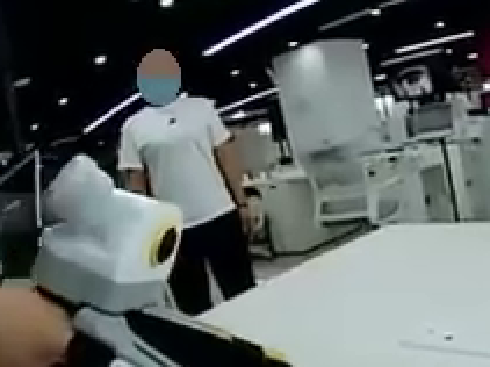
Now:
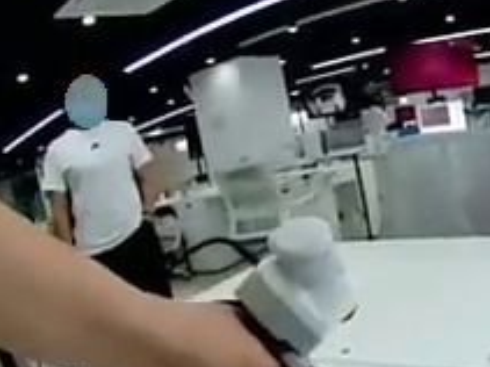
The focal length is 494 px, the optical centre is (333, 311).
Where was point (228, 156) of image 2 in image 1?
[312, 138]
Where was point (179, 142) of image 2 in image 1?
[263, 125]
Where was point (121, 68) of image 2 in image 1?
[201, 51]
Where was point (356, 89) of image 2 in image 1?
[442, 73]
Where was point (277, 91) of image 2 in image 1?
[361, 74]
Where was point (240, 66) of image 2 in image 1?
[323, 48]
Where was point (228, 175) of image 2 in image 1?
[312, 156]
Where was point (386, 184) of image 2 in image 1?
[475, 169]
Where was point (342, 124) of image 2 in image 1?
[428, 107]
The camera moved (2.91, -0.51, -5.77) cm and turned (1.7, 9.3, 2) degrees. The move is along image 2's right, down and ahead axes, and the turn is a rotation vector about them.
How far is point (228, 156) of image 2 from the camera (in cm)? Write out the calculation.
In image 1: (312, 138)
Lens distortion: too large to triangulate
Depth by eye ≈ 495.9 cm
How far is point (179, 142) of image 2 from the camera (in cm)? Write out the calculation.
In image 1: (263, 125)
Lens distortion: too large to triangulate
Depth by eye ≈ 509.9 cm
